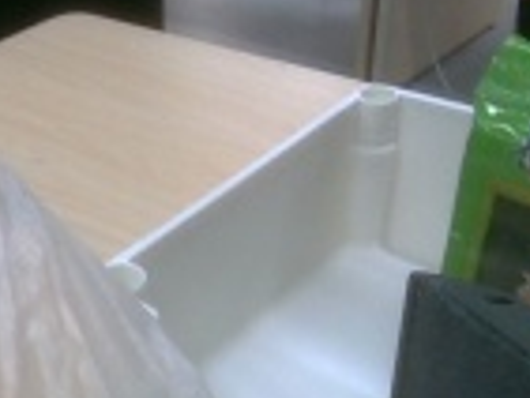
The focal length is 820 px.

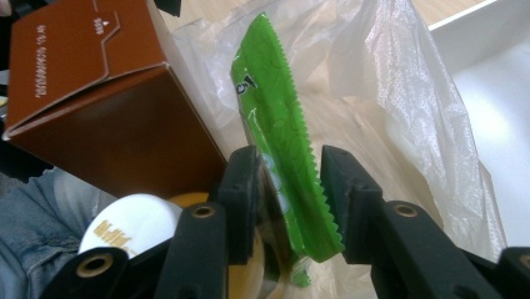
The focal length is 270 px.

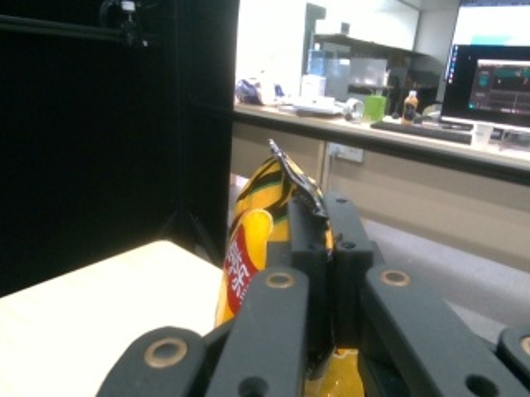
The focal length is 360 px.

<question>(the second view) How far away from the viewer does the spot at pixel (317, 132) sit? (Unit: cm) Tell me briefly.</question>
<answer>The camera is 26.7 centimetres from the spot at pixel (317, 132).</answer>
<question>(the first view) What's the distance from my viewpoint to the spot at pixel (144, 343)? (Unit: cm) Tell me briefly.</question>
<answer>19.0 centimetres from the camera.</answer>
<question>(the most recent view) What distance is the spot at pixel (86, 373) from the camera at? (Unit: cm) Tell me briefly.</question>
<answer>42.5 centimetres or so.</answer>
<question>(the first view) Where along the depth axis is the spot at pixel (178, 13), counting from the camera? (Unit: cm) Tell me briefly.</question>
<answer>It's about 243.7 centimetres away.</answer>
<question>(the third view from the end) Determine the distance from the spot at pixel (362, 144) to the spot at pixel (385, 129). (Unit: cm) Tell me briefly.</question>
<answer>Looks like 1.2 centimetres.</answer>
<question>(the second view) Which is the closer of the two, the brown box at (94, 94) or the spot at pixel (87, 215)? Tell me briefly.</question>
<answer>The brown box at (94, 94).</answer>
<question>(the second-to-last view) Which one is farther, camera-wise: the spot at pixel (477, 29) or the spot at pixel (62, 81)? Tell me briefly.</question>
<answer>Looks like the spot at pixel (477, 29).</answer>
